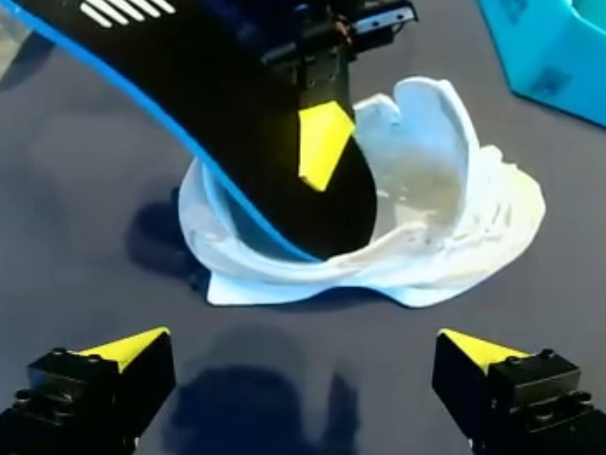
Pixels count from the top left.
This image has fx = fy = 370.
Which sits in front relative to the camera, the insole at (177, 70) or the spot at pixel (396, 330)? The insole at (177, 70).
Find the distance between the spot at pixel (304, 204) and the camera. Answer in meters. 0.170 m.
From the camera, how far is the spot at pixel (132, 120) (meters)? 0.308 m.
